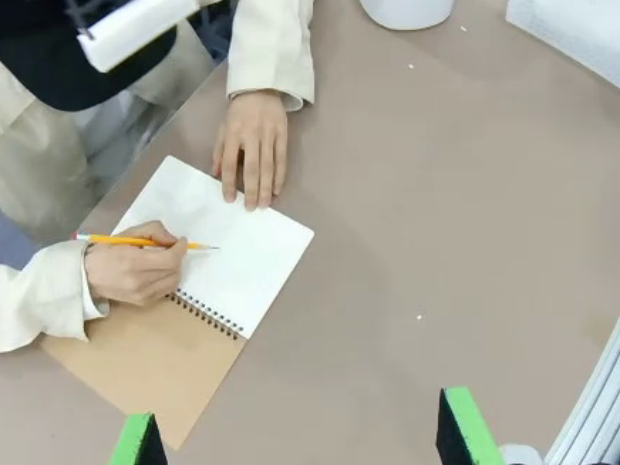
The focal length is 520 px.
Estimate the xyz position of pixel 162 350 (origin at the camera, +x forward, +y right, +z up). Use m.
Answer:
(0.531, -0.158, -0.128)

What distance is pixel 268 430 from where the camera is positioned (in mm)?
501

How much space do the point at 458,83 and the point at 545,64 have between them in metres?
0.143

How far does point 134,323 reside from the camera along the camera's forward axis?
1.777 feet

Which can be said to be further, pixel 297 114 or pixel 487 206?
pixel 297 114

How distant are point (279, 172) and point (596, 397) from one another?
1.762ft

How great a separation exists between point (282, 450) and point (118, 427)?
18.0cm

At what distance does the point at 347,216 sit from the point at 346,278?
0.070 m

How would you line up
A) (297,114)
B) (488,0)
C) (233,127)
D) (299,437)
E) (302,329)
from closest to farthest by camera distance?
(299,437)
(302,329)
(233,127)
(297,114)
(488,0)

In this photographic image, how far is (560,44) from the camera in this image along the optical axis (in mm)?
640

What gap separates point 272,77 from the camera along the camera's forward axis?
0.586 metres

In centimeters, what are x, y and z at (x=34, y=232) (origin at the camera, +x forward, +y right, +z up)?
(66.0, -39.0, 0.3)

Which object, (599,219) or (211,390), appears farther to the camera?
(599,219)

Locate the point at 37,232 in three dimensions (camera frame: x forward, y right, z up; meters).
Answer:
(0.662, -0.386, 0.003)

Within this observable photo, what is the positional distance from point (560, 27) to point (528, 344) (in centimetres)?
42.3

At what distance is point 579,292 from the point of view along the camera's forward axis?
53.9cm

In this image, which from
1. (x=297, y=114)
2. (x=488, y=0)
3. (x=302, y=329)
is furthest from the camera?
(x=488, y=0)

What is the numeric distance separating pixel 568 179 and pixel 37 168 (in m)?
0.659

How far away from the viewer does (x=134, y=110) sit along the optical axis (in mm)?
699

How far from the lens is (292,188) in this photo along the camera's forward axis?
591mm

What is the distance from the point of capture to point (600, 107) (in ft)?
2.037

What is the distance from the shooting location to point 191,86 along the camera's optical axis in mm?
735
